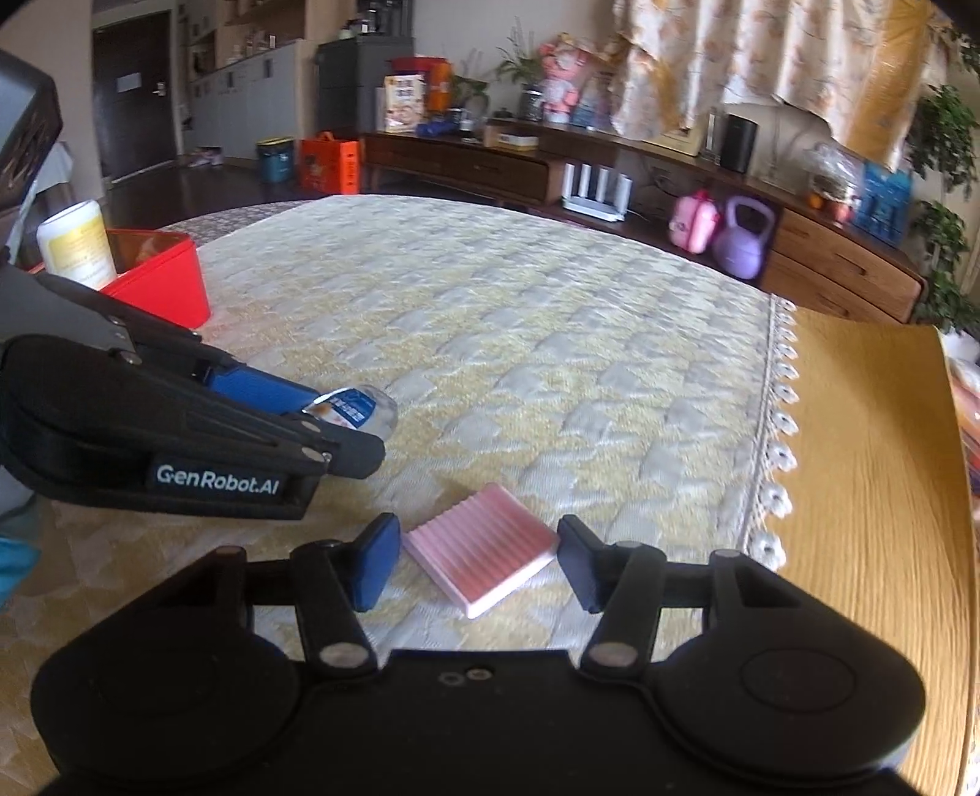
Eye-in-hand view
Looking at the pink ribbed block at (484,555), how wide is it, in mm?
It measures about 37 millimetres.

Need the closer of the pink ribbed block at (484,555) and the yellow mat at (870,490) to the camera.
Pretty sure it's the pink ribbed block.

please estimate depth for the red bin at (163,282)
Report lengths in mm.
227 millimetres or so.

